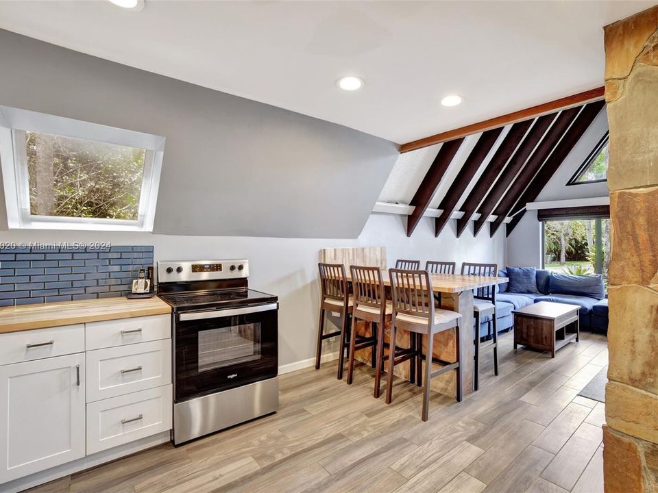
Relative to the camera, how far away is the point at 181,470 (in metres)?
2.01

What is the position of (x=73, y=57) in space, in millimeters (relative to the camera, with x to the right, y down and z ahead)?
(-1467, -1086, 1984)

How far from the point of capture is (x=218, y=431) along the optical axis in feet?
7.94

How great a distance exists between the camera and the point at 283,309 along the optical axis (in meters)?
3.51

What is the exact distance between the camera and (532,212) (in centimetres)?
672

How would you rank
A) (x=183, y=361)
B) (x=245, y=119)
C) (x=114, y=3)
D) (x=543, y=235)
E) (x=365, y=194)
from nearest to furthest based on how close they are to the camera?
1. (x=114, y=3)
2. (x=183, y=361)
3. (x=245, y=119)
4. (x=365, y=194)
5. (x=543, y=235)

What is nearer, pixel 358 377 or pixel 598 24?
pixel 598 24

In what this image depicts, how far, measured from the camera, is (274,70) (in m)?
2.13

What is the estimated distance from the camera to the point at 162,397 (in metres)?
2.22

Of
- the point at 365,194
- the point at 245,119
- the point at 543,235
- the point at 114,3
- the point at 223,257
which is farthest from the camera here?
the point at 543,235

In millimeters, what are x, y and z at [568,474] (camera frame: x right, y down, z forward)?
(1366, 1302, 1927)

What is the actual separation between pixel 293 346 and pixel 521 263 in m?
5.52

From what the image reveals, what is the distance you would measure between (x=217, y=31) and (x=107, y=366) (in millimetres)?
1976

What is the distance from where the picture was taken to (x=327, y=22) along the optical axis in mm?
1652

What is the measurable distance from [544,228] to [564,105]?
4.91m

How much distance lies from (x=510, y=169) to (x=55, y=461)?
19.7ft

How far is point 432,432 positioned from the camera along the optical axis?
2.36 m

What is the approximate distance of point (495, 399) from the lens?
2.85 metres

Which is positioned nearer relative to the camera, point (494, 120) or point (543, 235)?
point (494, 120)

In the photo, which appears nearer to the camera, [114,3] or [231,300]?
[114,3]

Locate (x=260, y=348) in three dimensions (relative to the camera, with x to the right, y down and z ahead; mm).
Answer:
(-519, 782, 2615)

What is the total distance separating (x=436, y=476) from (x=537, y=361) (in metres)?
2.50

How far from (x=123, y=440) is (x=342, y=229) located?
273 centimetres
